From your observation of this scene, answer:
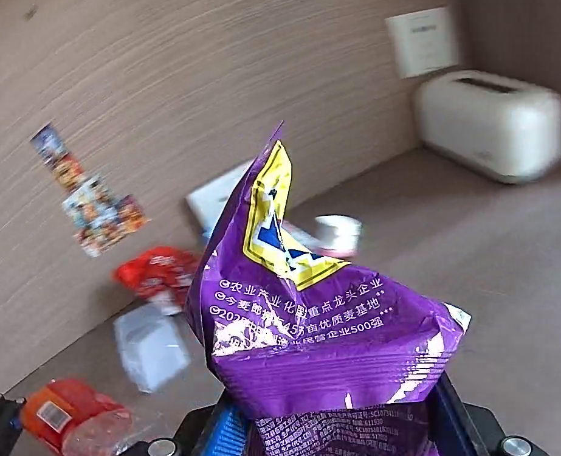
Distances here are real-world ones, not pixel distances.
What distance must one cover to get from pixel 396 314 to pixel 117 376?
0.35 m

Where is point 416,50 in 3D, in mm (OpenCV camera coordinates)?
(157, -229, 408)

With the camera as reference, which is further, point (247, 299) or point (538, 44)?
point (538, 44)

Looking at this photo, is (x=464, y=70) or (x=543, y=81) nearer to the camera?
(x=543, y=81)

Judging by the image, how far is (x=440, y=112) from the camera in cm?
39.9

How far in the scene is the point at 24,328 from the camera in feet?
1.31

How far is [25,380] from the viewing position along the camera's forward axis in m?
0.42

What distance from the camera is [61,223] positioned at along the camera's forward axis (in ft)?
1.23

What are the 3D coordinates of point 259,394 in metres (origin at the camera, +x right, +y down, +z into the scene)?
(-0.007, 0.044, 0.094)

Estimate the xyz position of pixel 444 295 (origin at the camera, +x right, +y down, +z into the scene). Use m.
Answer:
(0.131, 0.052, 0.275)

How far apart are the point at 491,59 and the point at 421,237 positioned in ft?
0.89

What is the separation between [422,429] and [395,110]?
1.378 ft

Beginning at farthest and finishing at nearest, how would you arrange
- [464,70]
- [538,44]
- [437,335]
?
[464,70] > [538,44] > [437,335]

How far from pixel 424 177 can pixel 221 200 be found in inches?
9.32

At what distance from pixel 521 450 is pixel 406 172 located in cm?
41.0

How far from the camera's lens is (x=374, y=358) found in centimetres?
9.3

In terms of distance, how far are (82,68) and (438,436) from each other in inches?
15.87

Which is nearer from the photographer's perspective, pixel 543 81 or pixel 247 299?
pixel 247 299

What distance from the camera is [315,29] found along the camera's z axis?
1.215 ft

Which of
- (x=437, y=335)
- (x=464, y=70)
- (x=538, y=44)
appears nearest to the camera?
(x=437, y=335)

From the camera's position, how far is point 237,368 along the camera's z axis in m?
0.10

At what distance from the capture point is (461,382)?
0.693 feet

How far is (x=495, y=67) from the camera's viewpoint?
0.39 metres
